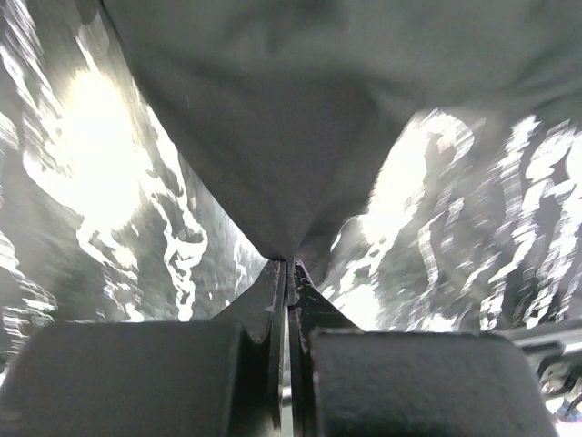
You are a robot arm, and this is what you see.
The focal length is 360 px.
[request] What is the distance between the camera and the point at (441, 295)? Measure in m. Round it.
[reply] 0.32 metres
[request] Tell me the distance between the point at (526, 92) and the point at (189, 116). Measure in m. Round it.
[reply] 0.23 metres
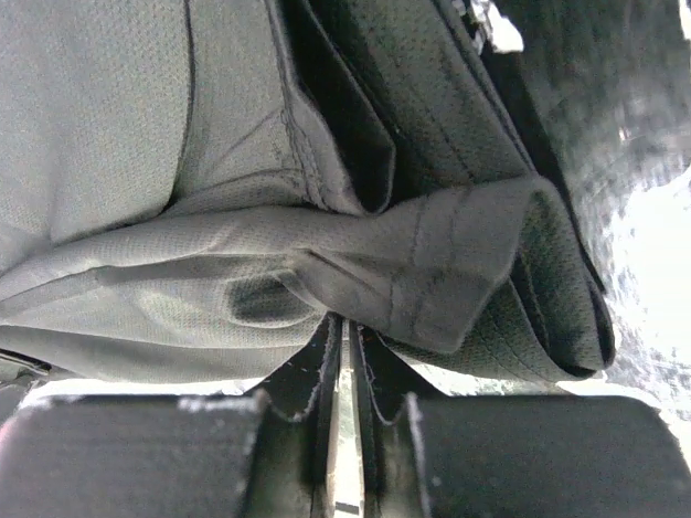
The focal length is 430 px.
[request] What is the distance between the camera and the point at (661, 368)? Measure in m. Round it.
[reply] 0.12 metres
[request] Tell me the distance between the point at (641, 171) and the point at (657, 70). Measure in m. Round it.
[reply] 0.02 metres
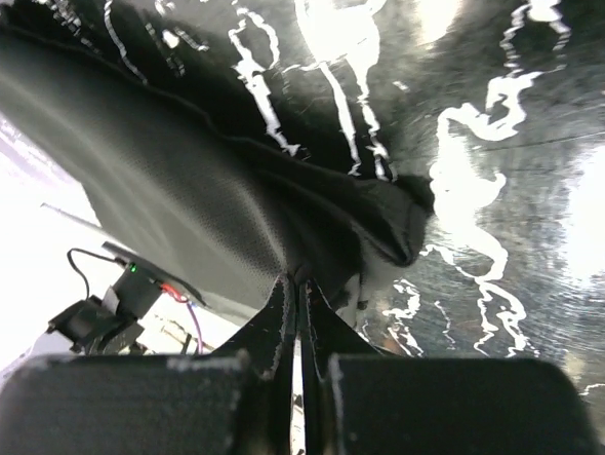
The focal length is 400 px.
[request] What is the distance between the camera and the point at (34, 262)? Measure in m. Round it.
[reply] 0.76 metres
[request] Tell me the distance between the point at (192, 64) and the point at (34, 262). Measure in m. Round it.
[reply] 0.77 metres
